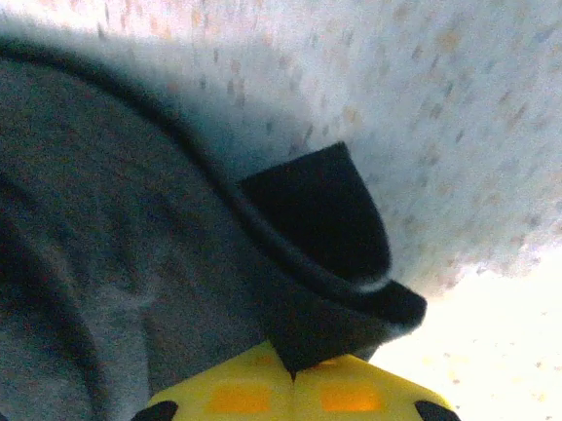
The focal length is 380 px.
What's the camera depth reading for point <467, 49> (centimeters)? Format: JSON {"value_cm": 7.3}
What's the camera depth reading for point <461, 203> (centimeters)? Format: JSON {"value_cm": 8.4}
What's the camera depth reading for point <251, 203> (centimeters)? Format: JSON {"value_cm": 8.9}
What's the camera depth reading for point <246, 408> (centimeters)? Format: JSON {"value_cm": 6.3}
What's the camera depth reading for point <171, 93> (centimeters)? Format: JSON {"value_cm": 9.9}
What's the camera depth reading for point <396, 122> (centimeters)? Format: JSON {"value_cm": 8.3}
